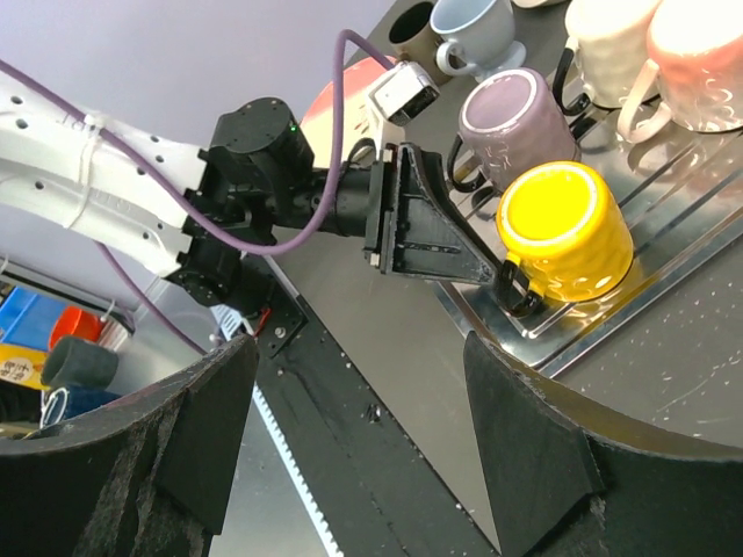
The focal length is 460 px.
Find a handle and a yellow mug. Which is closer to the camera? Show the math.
Handle: pixel (654, 124), depth ≈ 38.6 cm
Yellow mug: pixel (563, 231), depth ≈ 31.9 cm
Depths: 31.9 < 38.6
Closer to the camera: yellow mug
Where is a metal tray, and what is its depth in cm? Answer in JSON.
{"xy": [677, 182], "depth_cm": 37.0}
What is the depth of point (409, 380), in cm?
44.5
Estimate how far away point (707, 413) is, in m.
0.297
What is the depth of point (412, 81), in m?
0.339
